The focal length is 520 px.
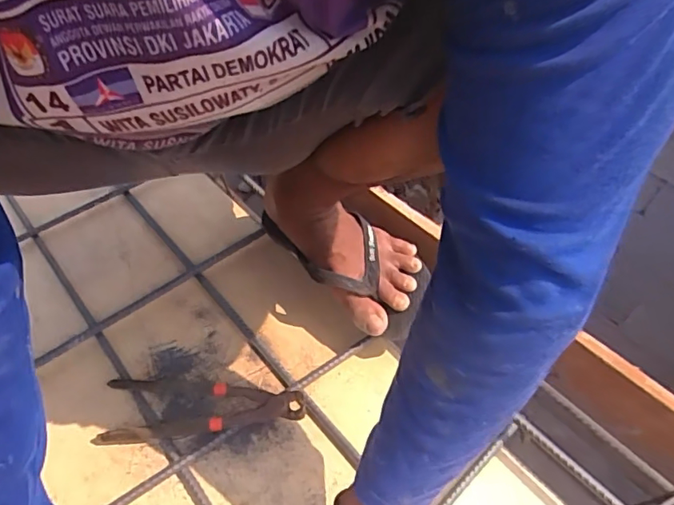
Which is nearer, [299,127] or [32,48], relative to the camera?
[32,48]

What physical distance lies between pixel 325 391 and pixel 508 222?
0.389 meters

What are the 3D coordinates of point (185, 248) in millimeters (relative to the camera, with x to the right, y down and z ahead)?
(-211, -5, 712)

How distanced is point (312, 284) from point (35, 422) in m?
0.387

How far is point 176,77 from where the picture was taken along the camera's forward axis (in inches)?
9.39

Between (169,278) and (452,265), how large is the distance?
479mm

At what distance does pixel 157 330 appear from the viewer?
24.99 inches

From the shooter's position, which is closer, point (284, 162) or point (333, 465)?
point (284, 162)

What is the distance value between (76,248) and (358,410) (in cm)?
43.5

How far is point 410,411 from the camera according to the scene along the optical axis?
35.6cm

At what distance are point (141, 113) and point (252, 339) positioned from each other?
41.1 cm

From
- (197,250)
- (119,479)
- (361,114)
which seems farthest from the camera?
(197,250)

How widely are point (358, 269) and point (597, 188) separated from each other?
1.180 ft

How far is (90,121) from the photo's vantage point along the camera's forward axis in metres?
0.259

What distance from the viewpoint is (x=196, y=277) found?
68.1cm

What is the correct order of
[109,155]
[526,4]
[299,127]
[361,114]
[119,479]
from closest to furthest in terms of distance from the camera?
[526,4] → [361,114] → [299,127] → [109,155] → [119,479]

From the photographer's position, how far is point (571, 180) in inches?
10.01

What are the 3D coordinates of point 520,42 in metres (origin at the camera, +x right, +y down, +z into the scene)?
(0.074, -0.086, 0.219)

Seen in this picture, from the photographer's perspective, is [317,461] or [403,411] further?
[317,461]

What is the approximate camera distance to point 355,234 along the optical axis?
0.623 metres

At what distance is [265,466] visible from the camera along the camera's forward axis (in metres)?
0.543

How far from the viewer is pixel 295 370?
0.615 metres

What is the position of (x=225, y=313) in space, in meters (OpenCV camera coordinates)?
(-0.142, 0.078, 0.654)
